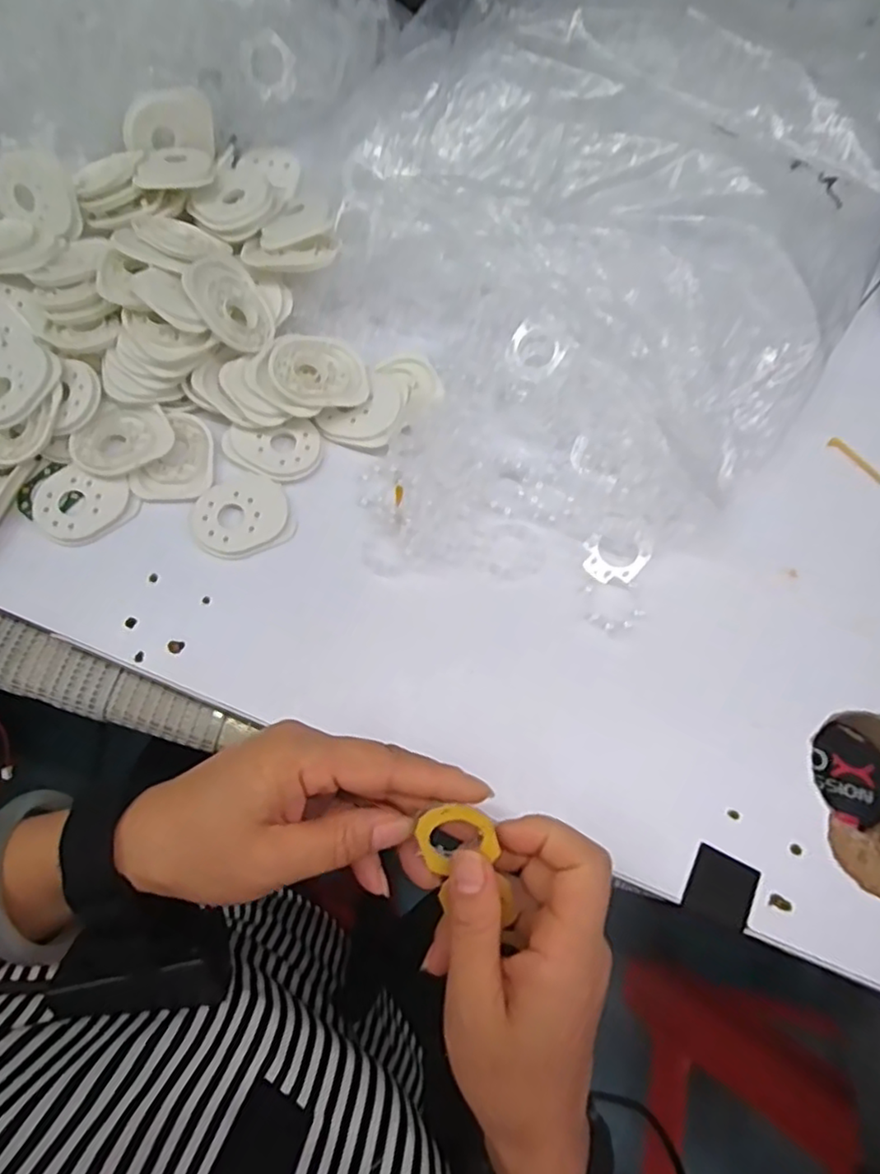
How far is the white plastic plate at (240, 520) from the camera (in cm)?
37.1
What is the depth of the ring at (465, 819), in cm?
27.0
